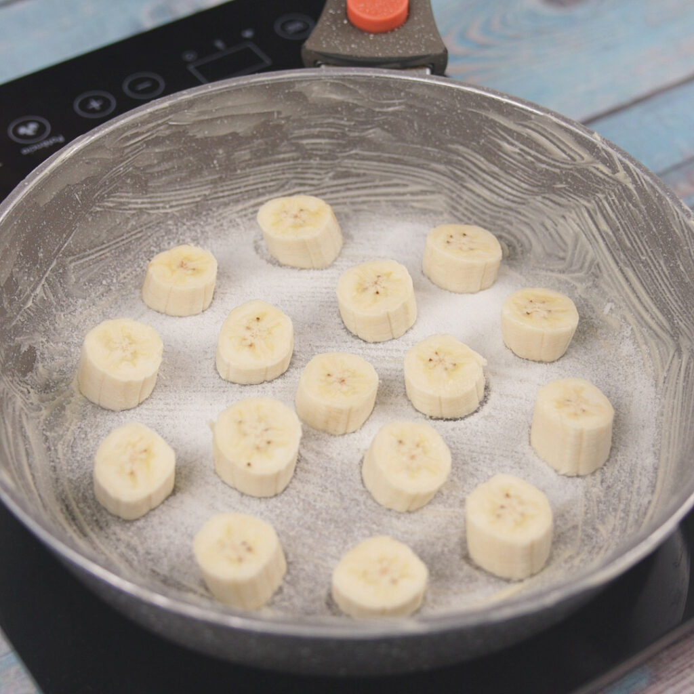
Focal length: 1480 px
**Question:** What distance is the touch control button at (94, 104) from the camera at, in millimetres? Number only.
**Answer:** 576

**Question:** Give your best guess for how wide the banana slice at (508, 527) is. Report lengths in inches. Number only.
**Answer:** 1.1

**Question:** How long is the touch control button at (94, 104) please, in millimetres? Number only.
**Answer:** 17

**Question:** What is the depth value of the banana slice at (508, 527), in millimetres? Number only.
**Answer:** 472

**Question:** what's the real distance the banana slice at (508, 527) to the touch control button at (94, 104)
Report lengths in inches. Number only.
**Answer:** 9.3

